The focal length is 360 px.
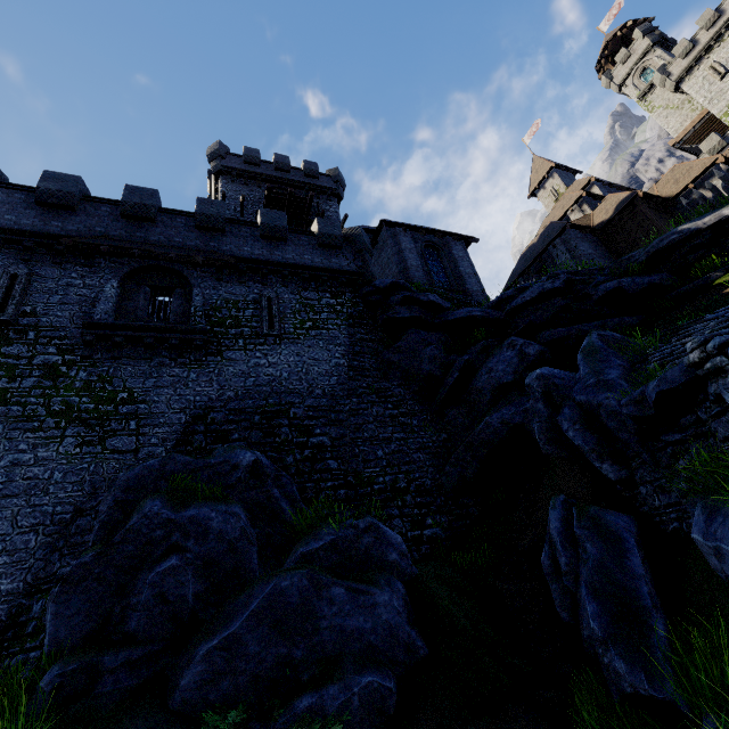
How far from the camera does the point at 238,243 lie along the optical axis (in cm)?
1788

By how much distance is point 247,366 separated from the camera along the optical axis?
49.2 feet

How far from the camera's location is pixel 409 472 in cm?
1396

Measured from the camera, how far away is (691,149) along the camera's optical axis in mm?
43688

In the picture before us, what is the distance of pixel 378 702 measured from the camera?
6004 millimetres

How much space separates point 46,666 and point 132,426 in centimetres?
689

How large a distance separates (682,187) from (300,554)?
100ft

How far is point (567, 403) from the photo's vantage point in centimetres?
975

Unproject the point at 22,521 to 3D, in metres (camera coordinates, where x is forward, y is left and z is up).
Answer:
(10.22, 9.60, -4.39)

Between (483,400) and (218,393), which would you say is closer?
(218,393)

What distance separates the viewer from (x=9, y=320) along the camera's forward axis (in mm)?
12789

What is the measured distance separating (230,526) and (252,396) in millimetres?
6583

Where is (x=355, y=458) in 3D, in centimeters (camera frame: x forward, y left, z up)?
(1380, 32, -356)

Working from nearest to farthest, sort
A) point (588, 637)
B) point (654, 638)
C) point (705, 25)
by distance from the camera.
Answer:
point (654, 638), point (588, 637), point (705, 25)

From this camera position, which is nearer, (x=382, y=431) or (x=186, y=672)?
(x=186, y=672)

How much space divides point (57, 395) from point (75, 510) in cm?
396

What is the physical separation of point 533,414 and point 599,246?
20.3 meters

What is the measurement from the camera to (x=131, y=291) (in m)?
15.5

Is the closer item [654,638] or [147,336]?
[654,638]

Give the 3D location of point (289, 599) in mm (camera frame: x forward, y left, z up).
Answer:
(6871, 1406, -4434)

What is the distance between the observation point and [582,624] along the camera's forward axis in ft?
22.4

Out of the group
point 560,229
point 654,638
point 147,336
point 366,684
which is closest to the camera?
point 654,638

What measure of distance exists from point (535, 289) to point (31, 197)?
72.7ft
